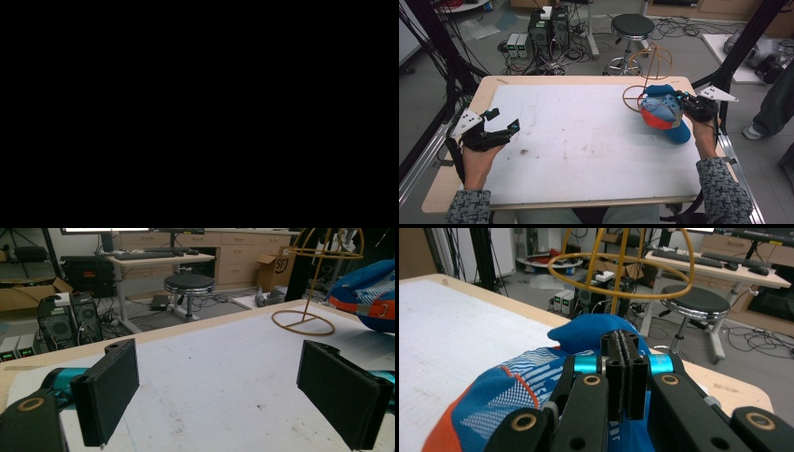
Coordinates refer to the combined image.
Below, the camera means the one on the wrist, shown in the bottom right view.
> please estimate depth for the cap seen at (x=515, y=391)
Its depth is about 0.144 metres.
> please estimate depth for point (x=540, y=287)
Its depth is about 2.333 metres.
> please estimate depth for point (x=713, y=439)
Its depth is about 0.048 metres.
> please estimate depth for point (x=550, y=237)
Its depth is about 2.689 metres.
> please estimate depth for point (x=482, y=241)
Its depth is about 1.237 metres.
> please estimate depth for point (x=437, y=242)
Its depth is about 1.624 metres.
